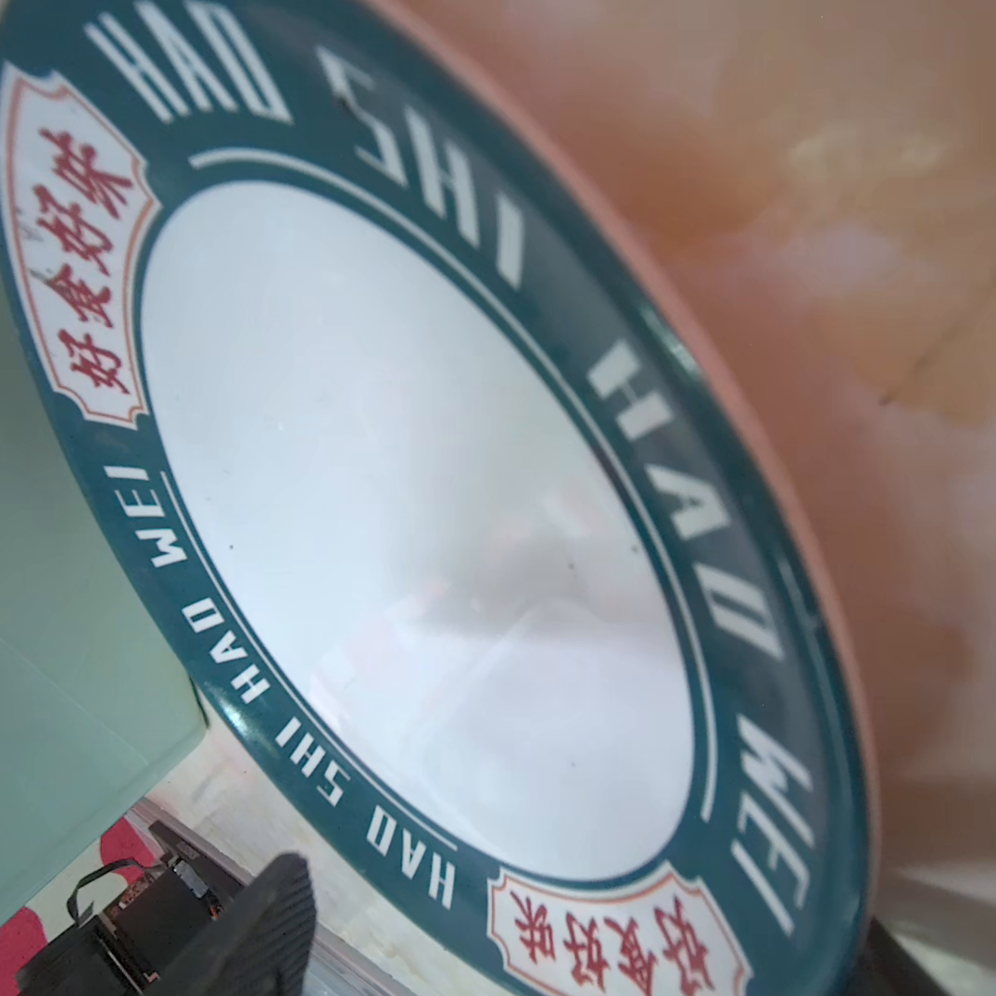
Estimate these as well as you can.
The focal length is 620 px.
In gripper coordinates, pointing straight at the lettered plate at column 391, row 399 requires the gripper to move up.
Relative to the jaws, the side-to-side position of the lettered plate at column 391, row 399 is 20 millimetres left.
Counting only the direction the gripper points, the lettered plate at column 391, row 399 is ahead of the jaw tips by 26 millimetres.
